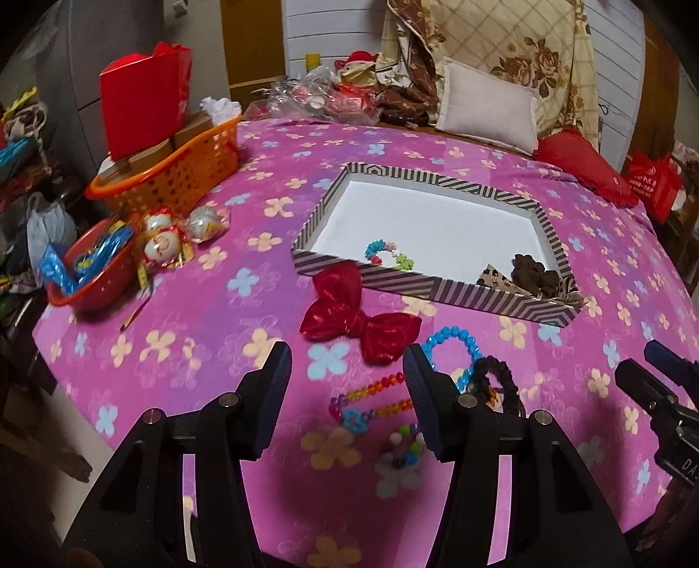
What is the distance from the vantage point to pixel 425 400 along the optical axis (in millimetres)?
85

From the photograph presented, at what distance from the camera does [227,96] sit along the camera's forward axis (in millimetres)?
1060

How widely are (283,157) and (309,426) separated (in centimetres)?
51.8

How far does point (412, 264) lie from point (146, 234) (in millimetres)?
347

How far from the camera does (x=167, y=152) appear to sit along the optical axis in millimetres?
317

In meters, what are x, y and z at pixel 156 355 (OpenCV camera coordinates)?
(-0.198, 0.073, 0.225)

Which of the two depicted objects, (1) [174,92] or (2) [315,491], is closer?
(2) [315,491]

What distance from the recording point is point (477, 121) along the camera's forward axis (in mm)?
739

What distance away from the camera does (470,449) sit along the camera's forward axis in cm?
5.5

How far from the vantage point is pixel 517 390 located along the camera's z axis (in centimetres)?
19.0

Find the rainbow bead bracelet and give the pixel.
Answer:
(371, 400)

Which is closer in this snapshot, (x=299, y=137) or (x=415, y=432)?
(x=415, y=432)

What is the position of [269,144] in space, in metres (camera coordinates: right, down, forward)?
(-0.187, -0.346, 0.575)

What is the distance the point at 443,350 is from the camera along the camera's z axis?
23.2 cm

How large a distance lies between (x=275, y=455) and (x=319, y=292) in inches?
5.91

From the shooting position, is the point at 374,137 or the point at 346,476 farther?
the point at 374,137

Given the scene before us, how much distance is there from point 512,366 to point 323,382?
0.18 m

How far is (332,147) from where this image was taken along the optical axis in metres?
0.56

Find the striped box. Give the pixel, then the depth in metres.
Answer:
[437,289], 0.250 metres
